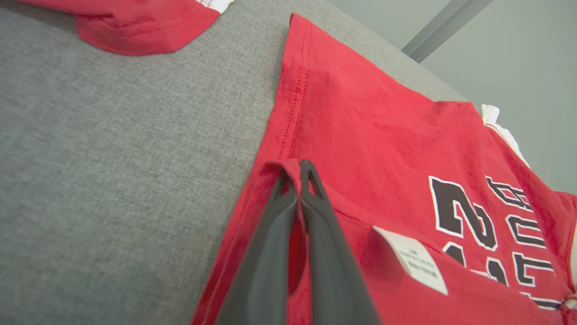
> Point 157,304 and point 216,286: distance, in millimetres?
It comes to 22 mm.
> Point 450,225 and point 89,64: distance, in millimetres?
It comes to 245 mm.
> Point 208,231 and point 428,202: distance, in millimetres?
It comes to 152 mm.
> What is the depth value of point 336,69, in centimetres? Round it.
17 cm or so.
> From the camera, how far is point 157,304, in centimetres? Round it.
About 8 cm from the camera.
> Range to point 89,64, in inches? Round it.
Looks like 4 in.
